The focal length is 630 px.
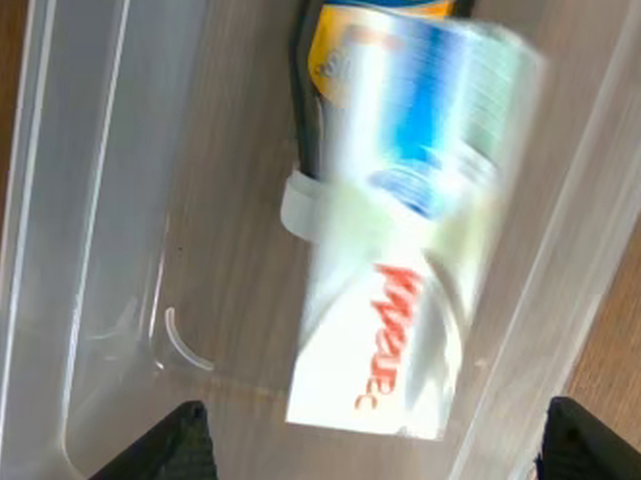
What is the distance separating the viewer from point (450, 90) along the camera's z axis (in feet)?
0.543

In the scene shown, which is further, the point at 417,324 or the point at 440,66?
the point at 417,324

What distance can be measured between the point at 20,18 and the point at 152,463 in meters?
0.206

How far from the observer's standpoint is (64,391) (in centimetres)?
19.4

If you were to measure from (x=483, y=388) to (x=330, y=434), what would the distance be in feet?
0.225

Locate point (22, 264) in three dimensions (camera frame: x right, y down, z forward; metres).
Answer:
(-0.068, 0.005, 0.151)

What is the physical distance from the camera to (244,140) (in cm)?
23.6

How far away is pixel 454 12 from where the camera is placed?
0.173m

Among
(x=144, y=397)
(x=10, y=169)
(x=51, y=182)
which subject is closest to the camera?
(x=51, y=182)

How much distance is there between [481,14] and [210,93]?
0.101 metres

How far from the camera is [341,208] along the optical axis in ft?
0.599

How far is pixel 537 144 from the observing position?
22.6 centimetres

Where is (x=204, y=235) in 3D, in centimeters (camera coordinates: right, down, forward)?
(-4.4, -0.2, 25.0)

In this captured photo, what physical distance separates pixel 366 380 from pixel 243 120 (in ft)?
0.339

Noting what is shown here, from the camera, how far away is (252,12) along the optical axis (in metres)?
0.221

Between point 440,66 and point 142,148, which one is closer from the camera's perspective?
point 440,66

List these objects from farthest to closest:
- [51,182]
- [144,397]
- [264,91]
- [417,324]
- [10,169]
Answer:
1. [144,397]
2. [10,169]
3. [264,91]
4. [417,324]
5. [51,182]

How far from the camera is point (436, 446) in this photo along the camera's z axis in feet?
0.895

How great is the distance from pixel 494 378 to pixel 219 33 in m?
0.174

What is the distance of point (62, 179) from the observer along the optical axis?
164mm

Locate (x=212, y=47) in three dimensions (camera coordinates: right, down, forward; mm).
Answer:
(-38, -69, 226)

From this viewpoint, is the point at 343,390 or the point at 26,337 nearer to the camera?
the point at 26,337

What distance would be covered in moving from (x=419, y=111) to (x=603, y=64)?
0.091 metres
